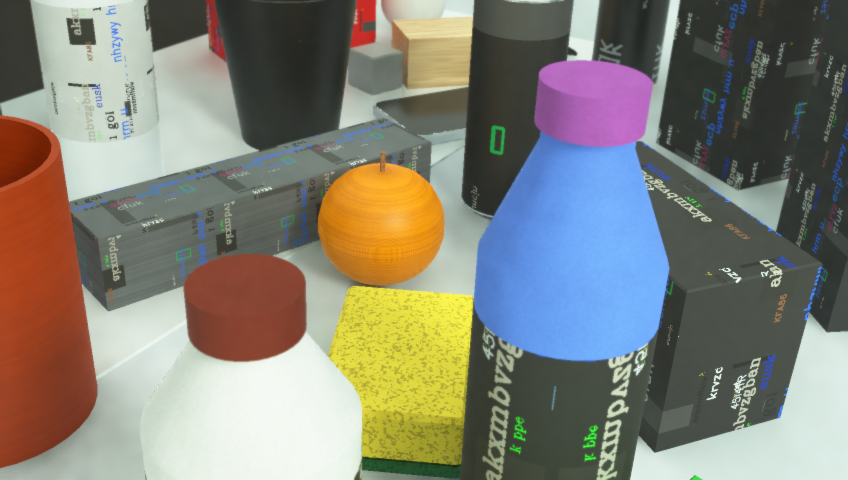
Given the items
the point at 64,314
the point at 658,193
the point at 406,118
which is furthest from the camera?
the point at 406,118

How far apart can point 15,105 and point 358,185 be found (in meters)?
0.34

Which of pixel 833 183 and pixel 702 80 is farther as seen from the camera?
pixel 702 80

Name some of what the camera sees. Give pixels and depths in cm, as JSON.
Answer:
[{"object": "cube", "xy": [375, 68], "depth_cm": 71.9}, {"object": "bottle", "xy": [568, 290], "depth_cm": 26.1}]

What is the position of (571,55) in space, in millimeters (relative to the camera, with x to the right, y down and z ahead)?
(125, -156, 828)

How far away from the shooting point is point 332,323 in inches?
18.46

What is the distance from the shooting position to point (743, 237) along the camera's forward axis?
1.300 feet

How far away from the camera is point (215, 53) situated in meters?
0.79

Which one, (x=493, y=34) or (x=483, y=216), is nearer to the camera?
(x=493, y=34)

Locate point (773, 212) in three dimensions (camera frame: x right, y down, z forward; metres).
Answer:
(0.211, -0.017, 0.590)

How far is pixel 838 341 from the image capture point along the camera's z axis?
1.549 feet

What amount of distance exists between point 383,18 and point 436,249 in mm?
467

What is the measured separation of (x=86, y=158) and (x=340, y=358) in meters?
0.23

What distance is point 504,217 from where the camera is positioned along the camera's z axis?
275mm

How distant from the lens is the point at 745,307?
0.38 meters

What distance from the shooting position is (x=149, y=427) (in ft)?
0.83

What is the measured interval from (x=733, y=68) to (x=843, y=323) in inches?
7.46

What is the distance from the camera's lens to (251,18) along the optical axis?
579 mm
